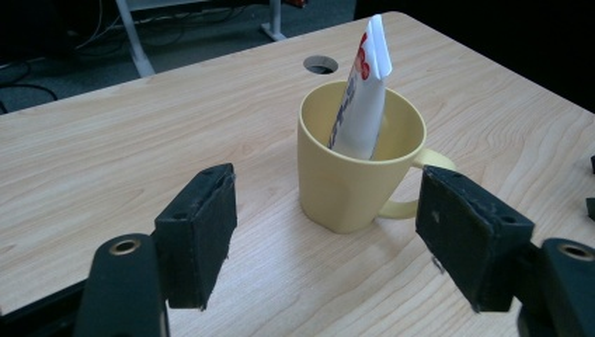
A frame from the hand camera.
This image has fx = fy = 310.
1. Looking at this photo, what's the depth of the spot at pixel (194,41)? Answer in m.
1.69 metres
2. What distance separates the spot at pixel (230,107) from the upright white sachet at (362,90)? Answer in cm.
23 centimetres
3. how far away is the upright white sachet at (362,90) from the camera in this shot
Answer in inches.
6 inches
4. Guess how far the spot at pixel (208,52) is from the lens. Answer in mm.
1629 millimetres
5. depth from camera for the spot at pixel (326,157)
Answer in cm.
19 centimetres
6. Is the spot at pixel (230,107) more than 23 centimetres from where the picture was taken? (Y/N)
Y
